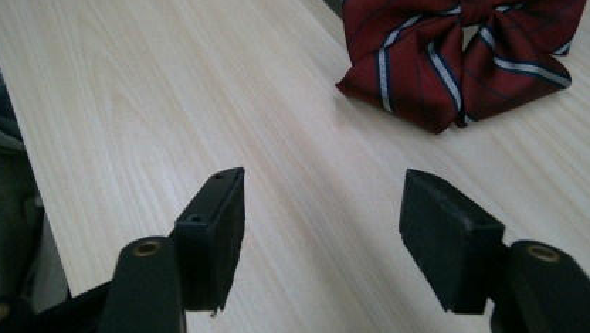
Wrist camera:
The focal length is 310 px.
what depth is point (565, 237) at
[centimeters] Point (565, 237) sits about 15.7 centimeters away.
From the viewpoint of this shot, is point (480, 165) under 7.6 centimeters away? No
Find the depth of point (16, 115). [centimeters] 21.8 centimeters or so.
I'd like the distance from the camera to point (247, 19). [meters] 0.220 meters from the camera.
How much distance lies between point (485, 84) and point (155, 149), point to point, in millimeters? Roughly 197 millimeters.
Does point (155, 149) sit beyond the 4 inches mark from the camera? Yes
